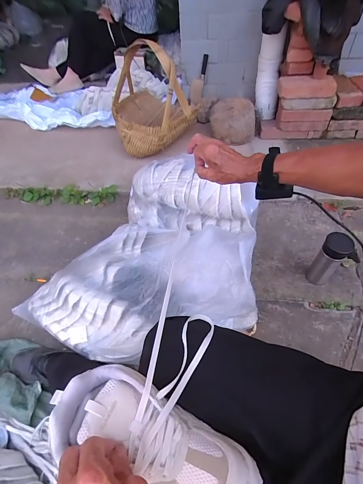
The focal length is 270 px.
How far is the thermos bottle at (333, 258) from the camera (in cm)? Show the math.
Endpoints: (348, 235), (306, 280)
Physical size: about 19.4 cm
Size in pixels = sqrt((348 - 306)^2 + (280 - 235)^2) = 62 px
Depth = focal length * physical size / size in pixels = 270 * 19.4 / 62 = 84.5 cm
